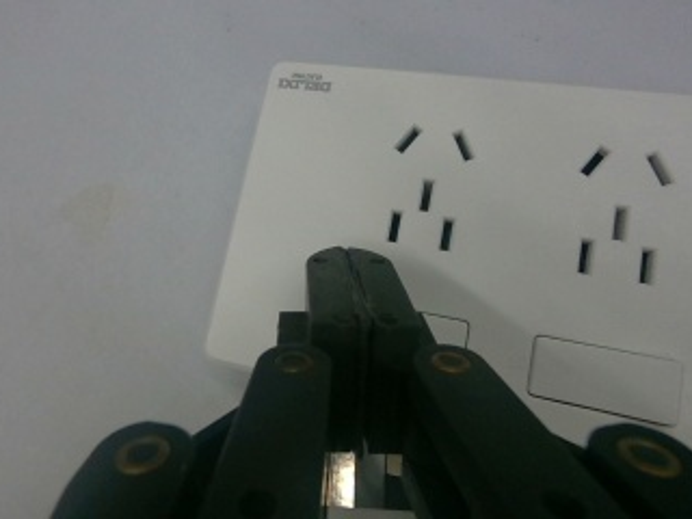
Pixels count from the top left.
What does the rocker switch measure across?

Roughly 13 millimetres

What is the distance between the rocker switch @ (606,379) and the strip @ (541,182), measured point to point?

Roughly 47 millimetres

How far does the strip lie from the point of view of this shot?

Roughly 114 millimetres

